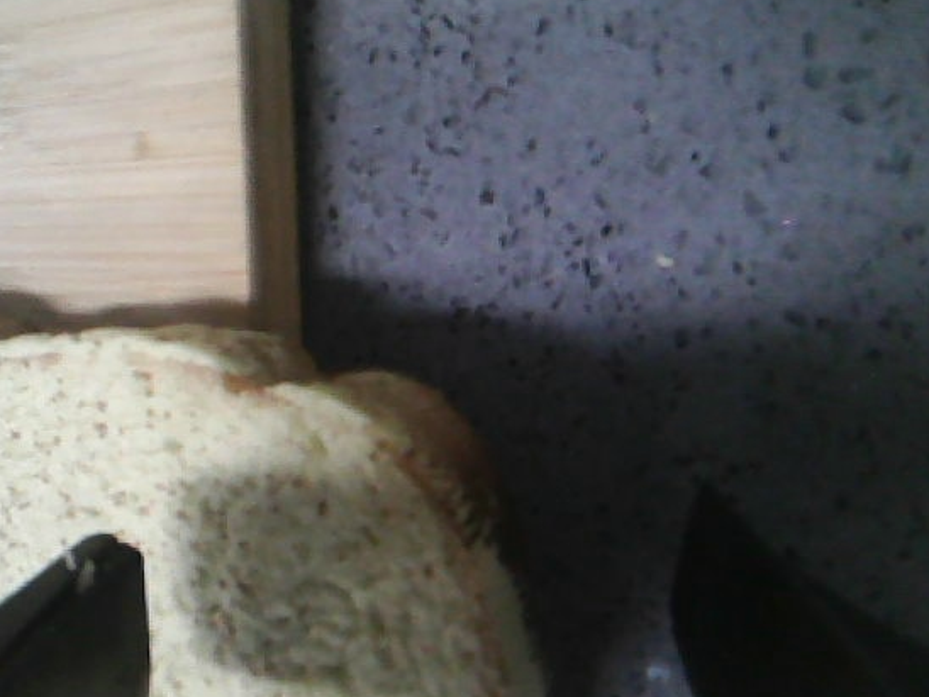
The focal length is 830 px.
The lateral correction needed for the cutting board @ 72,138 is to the left.
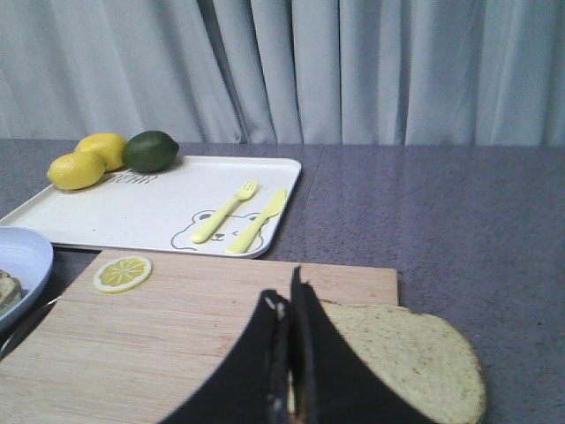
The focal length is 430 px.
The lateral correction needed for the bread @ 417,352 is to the right.
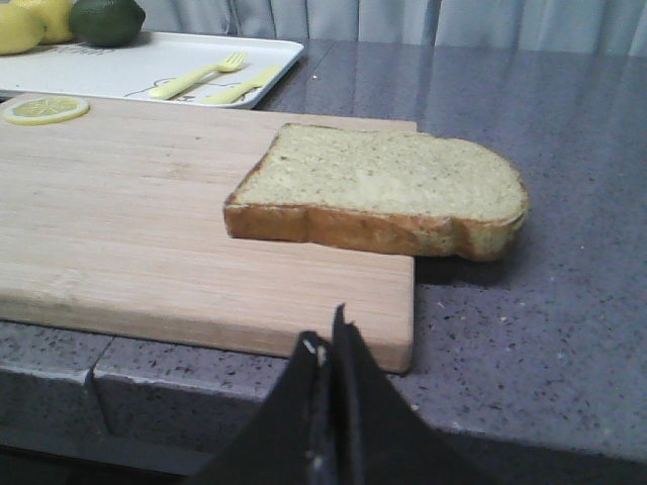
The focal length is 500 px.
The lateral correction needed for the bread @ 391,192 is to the right.
